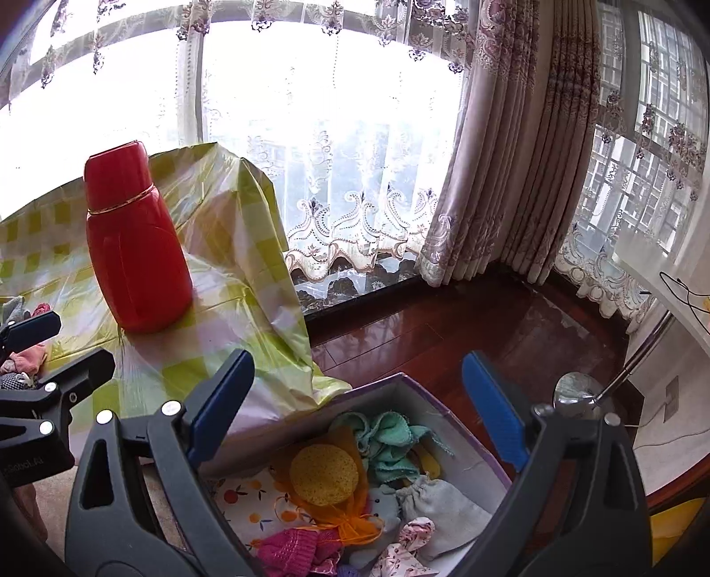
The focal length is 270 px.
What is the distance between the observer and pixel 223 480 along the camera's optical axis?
22.8cm

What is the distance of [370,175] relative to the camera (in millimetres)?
979

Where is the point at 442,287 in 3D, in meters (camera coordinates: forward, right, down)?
(1.476, 0.463, 0.065)

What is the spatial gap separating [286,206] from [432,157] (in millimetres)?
648

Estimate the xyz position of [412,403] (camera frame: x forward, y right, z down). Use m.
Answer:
(0.314, 0.068, 0.161)

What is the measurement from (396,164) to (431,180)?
0.226m

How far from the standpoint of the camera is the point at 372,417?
0.313 m

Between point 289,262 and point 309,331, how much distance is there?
0.994 feet

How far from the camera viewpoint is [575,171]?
3.332 ft

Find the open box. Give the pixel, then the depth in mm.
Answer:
(448, 426), 277 mm

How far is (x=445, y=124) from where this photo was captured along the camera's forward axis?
0.975 metres

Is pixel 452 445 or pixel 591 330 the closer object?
pixel 452 445

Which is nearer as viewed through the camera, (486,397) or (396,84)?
(486,397)

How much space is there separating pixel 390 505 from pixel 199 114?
0.887 m

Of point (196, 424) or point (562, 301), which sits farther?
point (562, 301)

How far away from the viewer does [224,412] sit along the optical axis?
0.269ft

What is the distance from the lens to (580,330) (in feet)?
4.287

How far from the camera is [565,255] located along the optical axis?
1391mm
